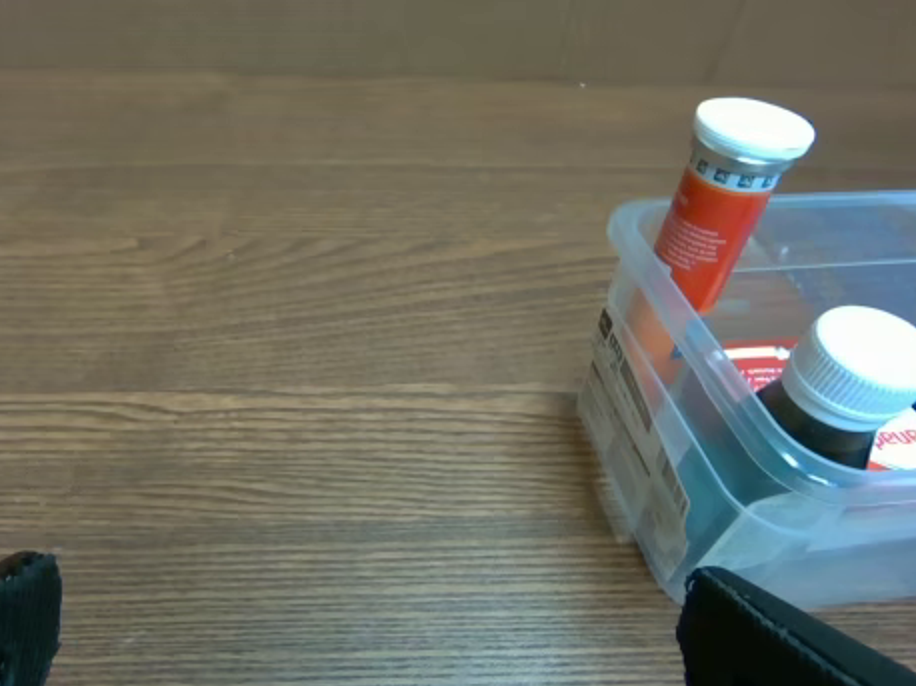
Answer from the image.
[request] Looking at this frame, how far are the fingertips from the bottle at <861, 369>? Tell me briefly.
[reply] Around 14.9 cm to the bottle at <861, 369>.
